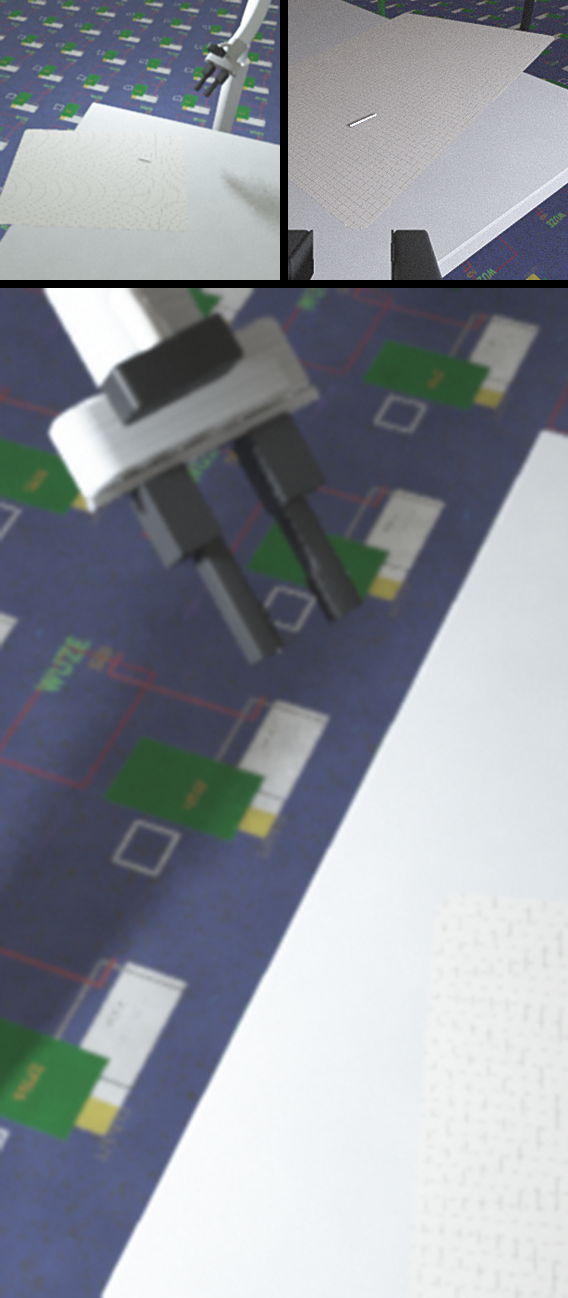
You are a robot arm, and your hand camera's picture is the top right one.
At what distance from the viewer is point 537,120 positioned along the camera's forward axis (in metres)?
0.40

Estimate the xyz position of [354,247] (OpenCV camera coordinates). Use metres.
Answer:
(-0.066, 0.093, 0.255)

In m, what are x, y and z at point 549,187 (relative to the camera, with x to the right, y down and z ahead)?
(0.118, 0.046, 0.321)

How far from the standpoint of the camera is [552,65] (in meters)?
2.27

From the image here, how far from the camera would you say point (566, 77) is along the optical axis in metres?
2.13

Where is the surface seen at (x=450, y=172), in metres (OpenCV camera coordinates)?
(0.021, 0.034, 0.325)

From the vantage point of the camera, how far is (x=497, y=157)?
0.34 m

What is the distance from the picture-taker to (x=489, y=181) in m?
0.32

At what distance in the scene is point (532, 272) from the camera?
1102 mm

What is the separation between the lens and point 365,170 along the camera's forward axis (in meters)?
0.32

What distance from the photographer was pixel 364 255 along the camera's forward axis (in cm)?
25.0

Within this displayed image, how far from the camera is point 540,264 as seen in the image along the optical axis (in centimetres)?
112.4
